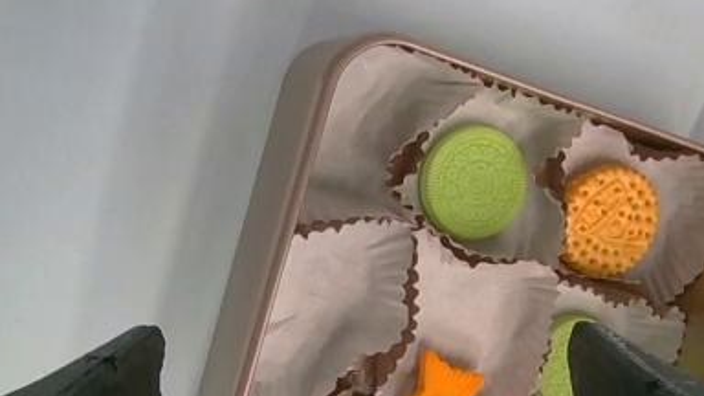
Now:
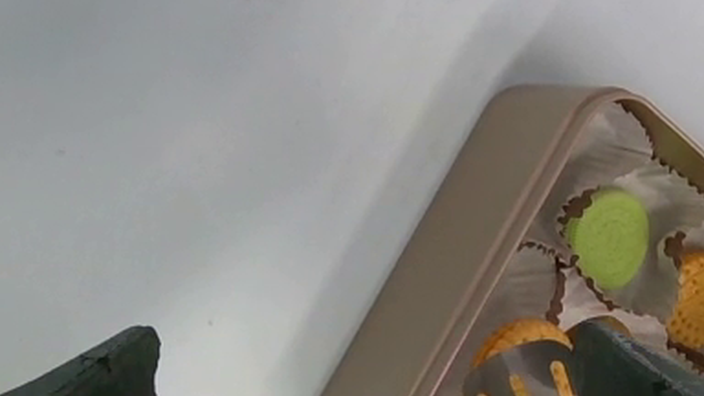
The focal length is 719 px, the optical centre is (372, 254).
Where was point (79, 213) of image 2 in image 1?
out of view
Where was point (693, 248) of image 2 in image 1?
[587, 164]
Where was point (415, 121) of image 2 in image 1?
[204, 116]
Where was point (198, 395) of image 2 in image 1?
out of view
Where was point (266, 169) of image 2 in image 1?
[51, 209]
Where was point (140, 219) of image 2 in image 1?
out of view
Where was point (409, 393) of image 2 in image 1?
out of view
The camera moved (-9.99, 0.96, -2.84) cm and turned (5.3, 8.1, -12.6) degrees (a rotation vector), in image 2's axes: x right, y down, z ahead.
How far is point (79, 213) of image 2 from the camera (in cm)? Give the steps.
Same point in image 1: out of view, so can't triangulate
Depth by eye ≈ 23.1 cm
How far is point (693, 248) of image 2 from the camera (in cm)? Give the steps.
Same point in image 1: (587, 164)
Lens distortion: small
Corrected for the turn = (587, 164) rotated by (-5.3, -8.1, 12.6) degrees = (487, 269)
Parallax in x = 487 - 693 = -206 px
Pixels from centre = 487 - 372 = 115 px
Depth = (focal length · move right - pixels from centre · move ahead) / parallax = (719 · (-9.99) - 115 · (-2.84)) / (-206) = (-7182.81 - (-326.6)) / (-206) = -6856.21 / (-206) = 33.3 cm
